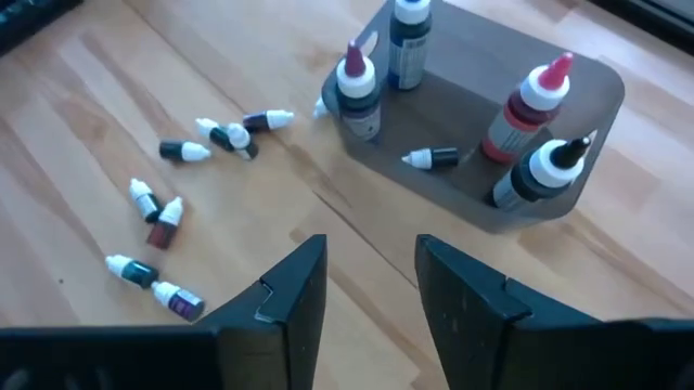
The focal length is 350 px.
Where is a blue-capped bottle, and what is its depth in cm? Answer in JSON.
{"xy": [410, 21], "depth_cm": 28.1}
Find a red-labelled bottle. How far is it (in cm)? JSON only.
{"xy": [534, 103], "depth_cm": 24.2}
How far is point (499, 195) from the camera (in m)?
0.281
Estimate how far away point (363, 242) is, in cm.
31.3
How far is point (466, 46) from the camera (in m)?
0.374
